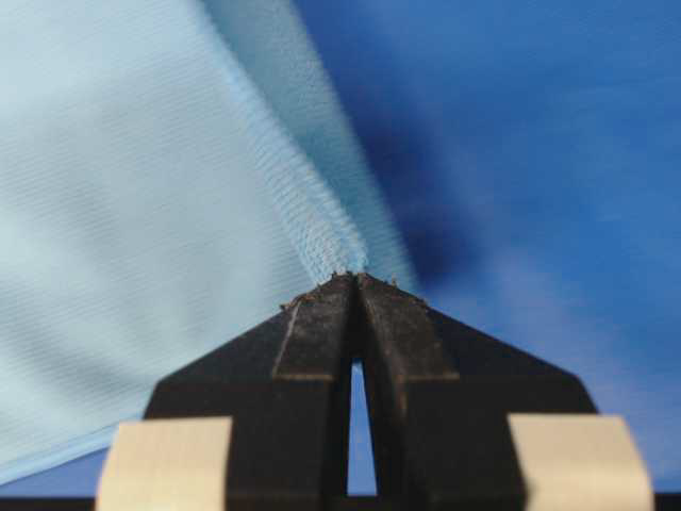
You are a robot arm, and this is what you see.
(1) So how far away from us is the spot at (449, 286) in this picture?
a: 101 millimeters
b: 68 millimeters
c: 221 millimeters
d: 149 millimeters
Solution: c
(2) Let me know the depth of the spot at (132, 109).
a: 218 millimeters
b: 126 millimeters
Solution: a
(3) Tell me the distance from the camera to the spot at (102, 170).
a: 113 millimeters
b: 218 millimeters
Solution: b
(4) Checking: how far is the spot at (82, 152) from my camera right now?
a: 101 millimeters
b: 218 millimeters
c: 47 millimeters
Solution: b
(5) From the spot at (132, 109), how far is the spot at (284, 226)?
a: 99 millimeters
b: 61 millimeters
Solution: b
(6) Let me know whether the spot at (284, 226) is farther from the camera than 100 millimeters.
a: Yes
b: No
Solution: a
